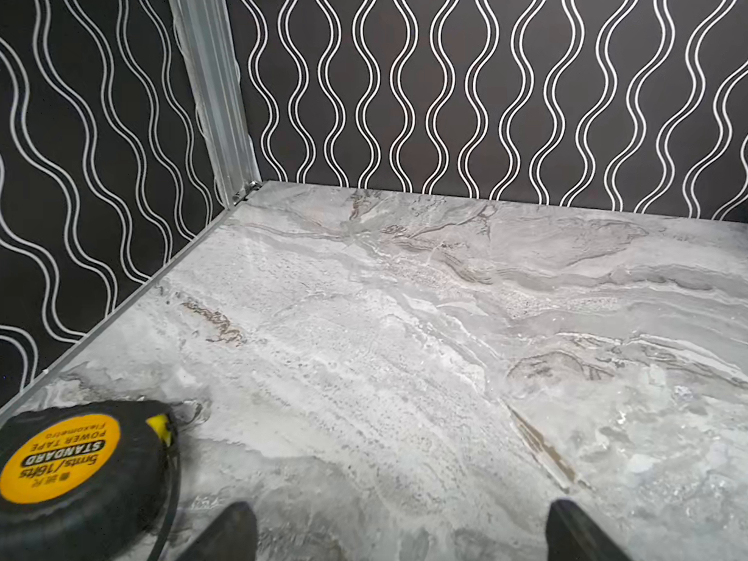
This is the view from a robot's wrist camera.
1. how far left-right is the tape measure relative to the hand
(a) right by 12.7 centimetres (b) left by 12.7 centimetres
b
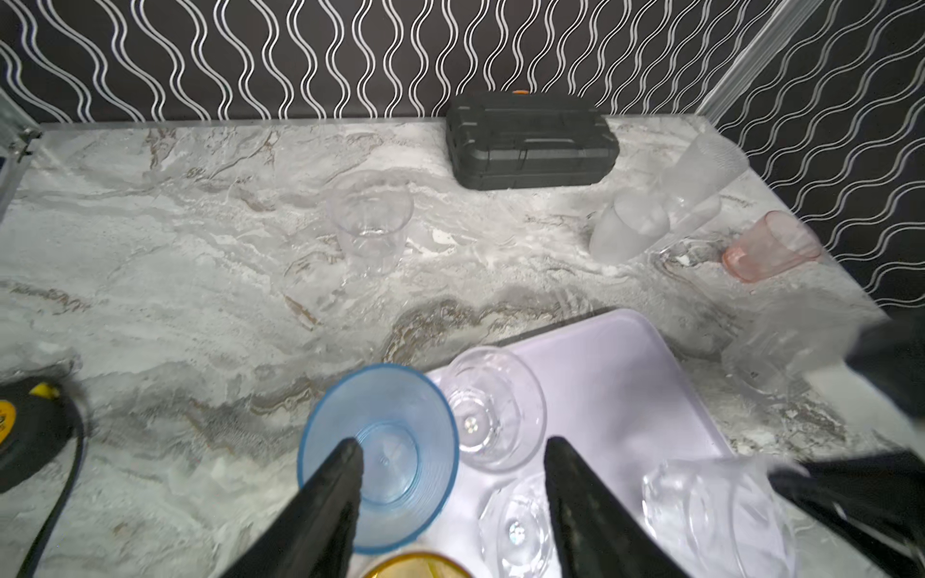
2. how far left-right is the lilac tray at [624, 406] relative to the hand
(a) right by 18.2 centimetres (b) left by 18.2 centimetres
a
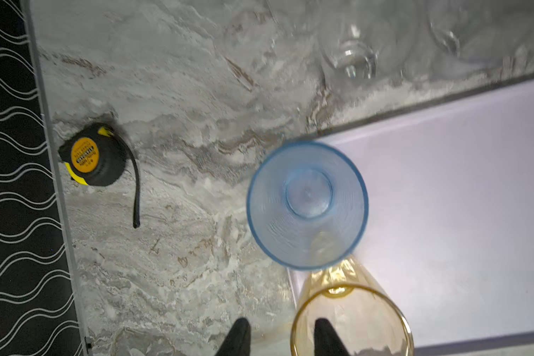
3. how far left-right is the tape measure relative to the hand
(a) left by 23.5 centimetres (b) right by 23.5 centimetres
a
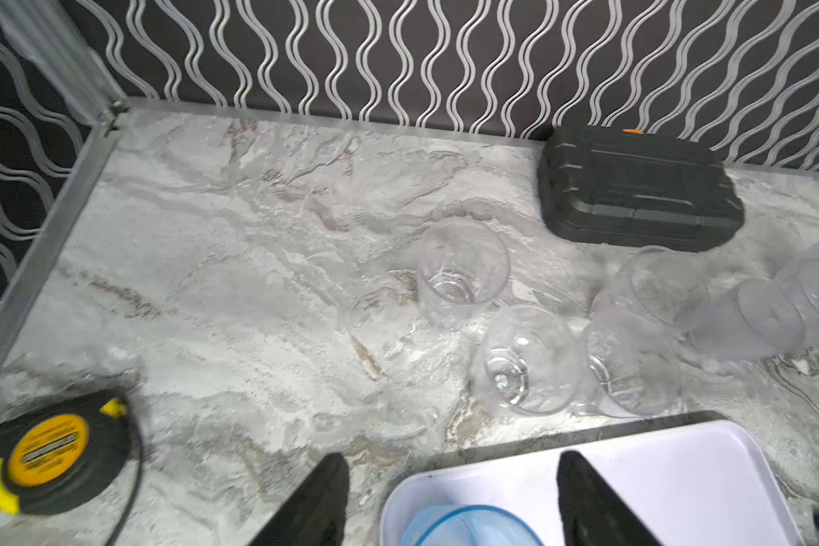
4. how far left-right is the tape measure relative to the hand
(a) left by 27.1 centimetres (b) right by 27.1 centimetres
a
